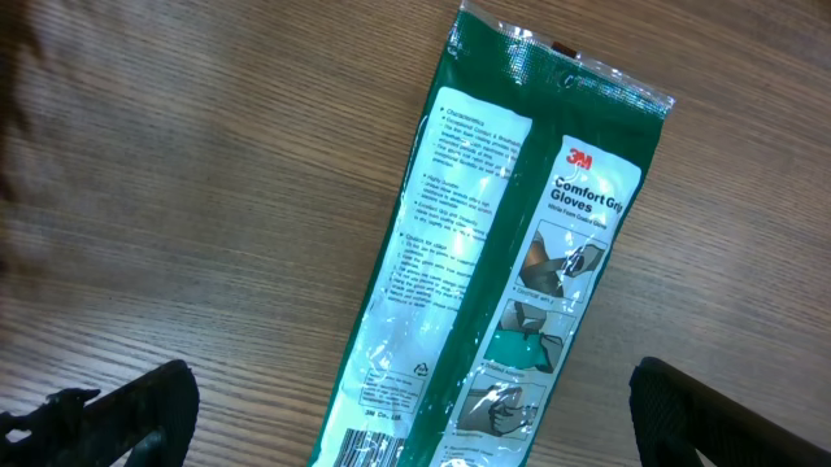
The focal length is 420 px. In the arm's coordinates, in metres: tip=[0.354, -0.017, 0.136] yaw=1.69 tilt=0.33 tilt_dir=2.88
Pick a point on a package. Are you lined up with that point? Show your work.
Package: pixel (535, 143)
Spot straight below the gripper: (383, 259)
Gap right in the image: about 0.081 m
Gap up in the image: about 0.063 m
Image right, in the arm's axes = (cos(yaw), sin(yaw)) = (cos(1.69), sin(1.69)) = (-0.119, 0.993)
Image up, in the arm's axes = (-sin(yaw), cos(yaw)) = (-0.993, -0.119)
Move = gap right * image right + gap up * image up = 0.081 * (-0.119, 0.993) + 0.063 * (-0.993, -0.119) = (-0.072, 0.073) m
New position = tip + move = (0.354, -0.017) + (-0.072, 0.073) = (0.282, 0.056) m
Distance to move = sqrt((-0.072)^2 + 0.073^2) = 0.103 m
Lined up (within 0.02 m)? 0.103 >= 0.02, so no
